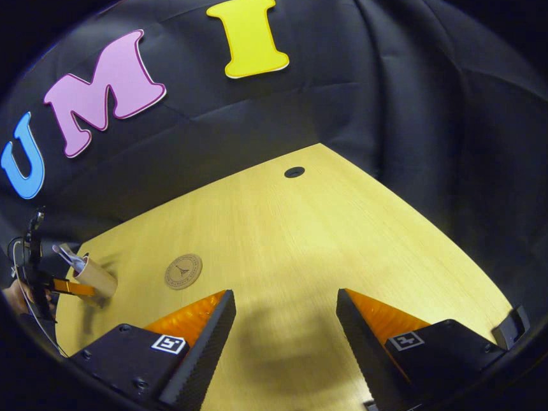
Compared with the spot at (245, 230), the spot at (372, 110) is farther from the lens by 12.7 cm.
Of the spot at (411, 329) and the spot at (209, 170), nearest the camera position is the spot at (411, 329).
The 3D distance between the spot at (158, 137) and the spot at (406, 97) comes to 70.4 cm.
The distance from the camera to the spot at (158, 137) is 46.5 cm.
